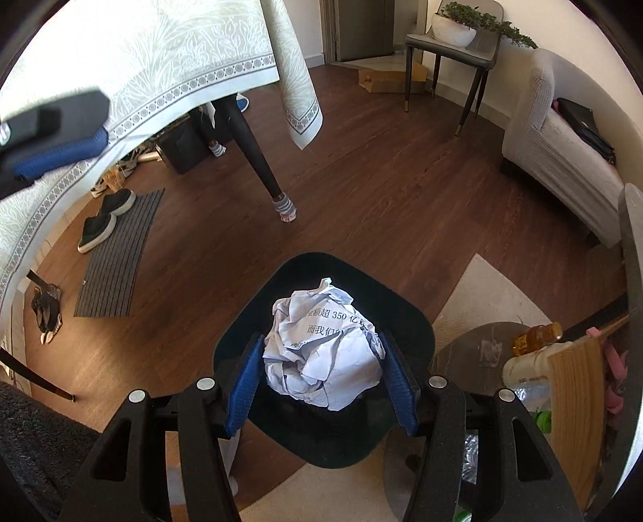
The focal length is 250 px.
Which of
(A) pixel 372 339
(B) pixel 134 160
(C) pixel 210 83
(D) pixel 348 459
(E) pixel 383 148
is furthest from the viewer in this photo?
(B) pixel 134 160

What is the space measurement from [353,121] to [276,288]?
0.991m

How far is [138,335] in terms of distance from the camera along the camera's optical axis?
0.570 m

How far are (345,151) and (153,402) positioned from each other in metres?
0.958

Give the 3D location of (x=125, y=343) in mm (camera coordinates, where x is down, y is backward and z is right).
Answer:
(223, -558, -603)

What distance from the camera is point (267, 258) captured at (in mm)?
659

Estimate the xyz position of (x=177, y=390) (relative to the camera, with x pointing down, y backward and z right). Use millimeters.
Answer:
(306, -497, -368)

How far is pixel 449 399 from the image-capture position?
2.43 inches

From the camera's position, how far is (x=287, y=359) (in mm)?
95

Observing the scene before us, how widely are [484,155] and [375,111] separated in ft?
1.887

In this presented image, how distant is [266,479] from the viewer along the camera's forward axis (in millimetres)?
393

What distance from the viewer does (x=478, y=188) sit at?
2.463 feet

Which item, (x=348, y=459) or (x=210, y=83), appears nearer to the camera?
(x=348, y=459)

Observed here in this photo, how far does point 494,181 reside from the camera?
770 millimetres

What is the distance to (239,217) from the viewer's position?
737mm

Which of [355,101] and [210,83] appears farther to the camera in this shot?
[355,101]

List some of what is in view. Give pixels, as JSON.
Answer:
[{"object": "wooden block", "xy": [576, 405]}, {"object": "bottle", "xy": [536, 339]}]

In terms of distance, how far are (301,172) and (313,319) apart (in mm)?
805
